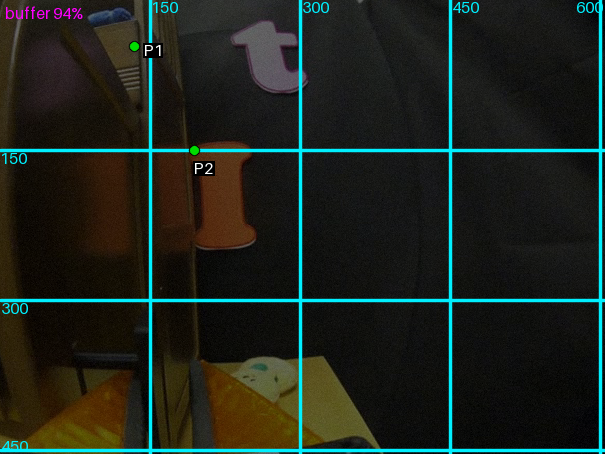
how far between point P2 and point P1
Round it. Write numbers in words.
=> Fifty-one centimetres.
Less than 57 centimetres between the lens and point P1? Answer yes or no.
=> Yes.
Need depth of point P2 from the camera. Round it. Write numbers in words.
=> Eighty-three centimetres.
